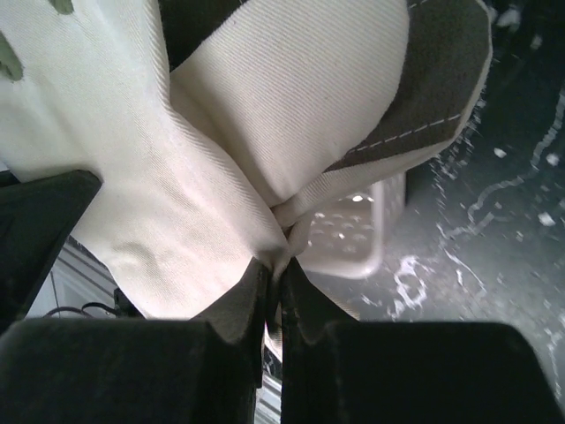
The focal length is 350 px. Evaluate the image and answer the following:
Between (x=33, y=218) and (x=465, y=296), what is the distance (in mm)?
264

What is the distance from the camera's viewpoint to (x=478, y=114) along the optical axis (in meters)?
0.210

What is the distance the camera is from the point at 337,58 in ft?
0.283

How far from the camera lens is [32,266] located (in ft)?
0.503

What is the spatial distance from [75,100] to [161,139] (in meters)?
0.037

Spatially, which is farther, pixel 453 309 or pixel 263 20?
pixel 453 309

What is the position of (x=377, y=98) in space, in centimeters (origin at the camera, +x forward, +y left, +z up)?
(9.0, -2.5, 3.1)

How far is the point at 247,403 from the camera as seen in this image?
63 mm

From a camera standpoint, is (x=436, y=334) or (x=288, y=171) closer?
(x=436, y=334)

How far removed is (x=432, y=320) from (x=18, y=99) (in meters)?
0.284

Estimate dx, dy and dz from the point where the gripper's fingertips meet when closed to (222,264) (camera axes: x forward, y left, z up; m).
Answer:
(0.008, 0.025, -0.002)

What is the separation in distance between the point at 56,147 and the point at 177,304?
0.094 m

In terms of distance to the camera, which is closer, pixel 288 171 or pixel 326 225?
pixel 288 171

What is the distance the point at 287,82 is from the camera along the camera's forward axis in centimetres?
9.3

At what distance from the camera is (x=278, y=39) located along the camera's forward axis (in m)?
0.088

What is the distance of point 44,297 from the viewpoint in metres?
0.644

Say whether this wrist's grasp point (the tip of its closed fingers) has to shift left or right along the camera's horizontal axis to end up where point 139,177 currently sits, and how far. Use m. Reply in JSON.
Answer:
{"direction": "left", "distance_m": 0.061}

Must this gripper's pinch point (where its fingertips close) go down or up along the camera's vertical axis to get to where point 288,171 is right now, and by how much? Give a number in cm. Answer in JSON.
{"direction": "up", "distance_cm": 3.3}

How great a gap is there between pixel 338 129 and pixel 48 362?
0.084m

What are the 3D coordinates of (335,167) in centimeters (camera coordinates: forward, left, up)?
(11.2, -1.7, 1.6)

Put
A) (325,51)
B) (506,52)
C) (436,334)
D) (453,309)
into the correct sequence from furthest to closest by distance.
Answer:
(453,309) → (506,52) → (325,51) → (436,334)

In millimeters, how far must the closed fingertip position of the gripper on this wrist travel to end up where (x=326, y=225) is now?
98

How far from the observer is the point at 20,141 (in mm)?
141

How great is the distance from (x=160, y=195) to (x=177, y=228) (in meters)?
0.017

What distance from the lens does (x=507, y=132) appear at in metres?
0.205

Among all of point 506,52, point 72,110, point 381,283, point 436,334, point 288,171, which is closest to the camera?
point 436,334

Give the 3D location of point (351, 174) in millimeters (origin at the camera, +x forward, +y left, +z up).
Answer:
(113, -22, 13)
